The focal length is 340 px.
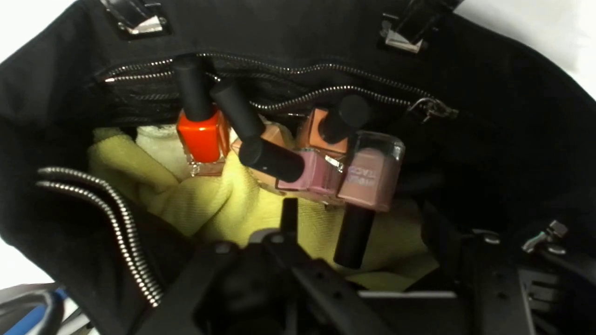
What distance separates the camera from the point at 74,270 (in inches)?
5.98

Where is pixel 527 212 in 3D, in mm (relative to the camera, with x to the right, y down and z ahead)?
(107, 20, 160)

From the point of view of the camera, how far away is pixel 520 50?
0.14m

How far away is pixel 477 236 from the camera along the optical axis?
13.7cm

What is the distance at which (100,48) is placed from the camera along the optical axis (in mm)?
173

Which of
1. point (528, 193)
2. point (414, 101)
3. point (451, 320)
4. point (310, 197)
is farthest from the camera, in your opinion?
point (310, 197)

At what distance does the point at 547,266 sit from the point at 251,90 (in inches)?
6.47

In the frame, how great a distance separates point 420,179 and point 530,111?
72 millimetres

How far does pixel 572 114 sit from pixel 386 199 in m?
0.09

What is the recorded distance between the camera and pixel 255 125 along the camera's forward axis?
0.642 ft

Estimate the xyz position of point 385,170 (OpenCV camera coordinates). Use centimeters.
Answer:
(4.6, 0.1, 18.2)

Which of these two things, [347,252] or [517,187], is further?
[347,252]

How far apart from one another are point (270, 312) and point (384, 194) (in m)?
0.10

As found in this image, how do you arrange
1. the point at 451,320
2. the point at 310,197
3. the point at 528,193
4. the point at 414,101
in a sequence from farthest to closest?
the point at 310,197
the point at 414,101
the point at 528,193
the point at 451,320

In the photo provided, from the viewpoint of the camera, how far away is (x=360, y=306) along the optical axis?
80 mm

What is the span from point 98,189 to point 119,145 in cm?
7.5

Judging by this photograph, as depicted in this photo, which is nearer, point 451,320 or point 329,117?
point 451,320

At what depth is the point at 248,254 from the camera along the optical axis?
113 mm

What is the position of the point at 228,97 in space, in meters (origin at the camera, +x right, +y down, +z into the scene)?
(-0.038, -0.039, 0.185)

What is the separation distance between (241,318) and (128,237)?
7.3 centimetres

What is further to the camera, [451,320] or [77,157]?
[77,157]

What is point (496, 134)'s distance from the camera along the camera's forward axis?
0.17 meters

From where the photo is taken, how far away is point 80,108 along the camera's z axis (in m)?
0.19
